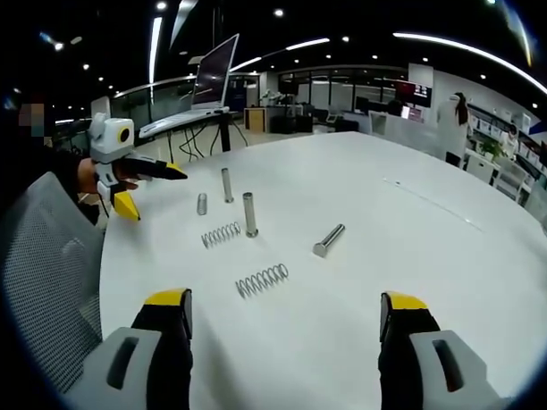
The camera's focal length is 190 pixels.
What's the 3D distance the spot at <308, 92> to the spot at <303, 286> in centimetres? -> roughly 672.1cm
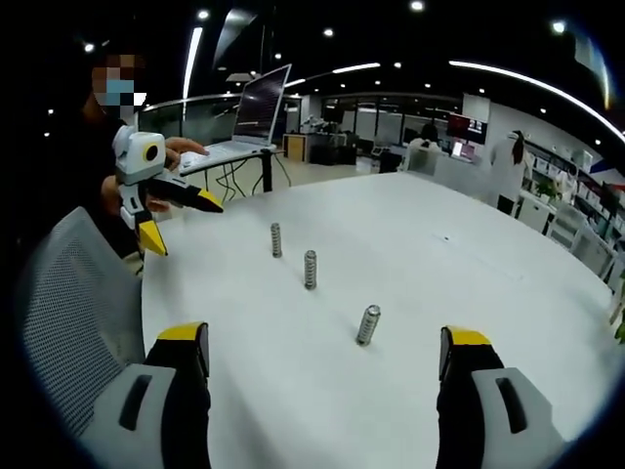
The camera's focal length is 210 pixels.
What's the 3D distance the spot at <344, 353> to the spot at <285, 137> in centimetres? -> roughly 576.0cm
